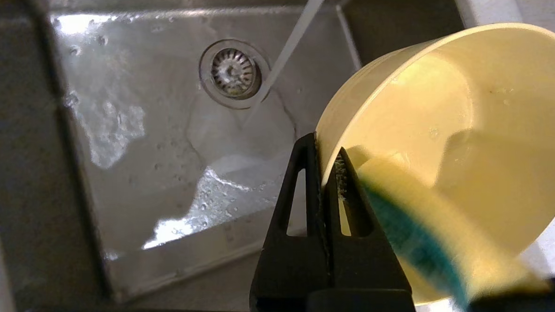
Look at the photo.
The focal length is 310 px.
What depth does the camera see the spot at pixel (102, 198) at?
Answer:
About 15.3 inches.
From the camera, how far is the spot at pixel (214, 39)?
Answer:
About 18.9 inches.
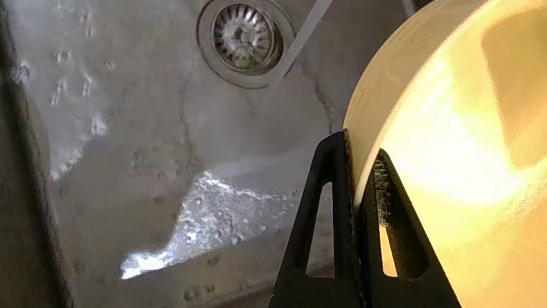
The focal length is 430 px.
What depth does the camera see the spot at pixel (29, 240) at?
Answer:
About 14.1 inches.
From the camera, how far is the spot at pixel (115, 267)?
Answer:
About 16.0 inches.
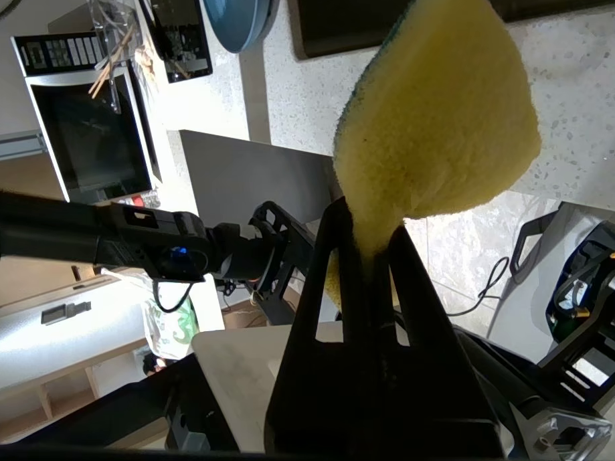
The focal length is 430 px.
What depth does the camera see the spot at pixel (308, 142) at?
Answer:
About 19.3 inches.
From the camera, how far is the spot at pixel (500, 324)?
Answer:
About 44.0 inches.
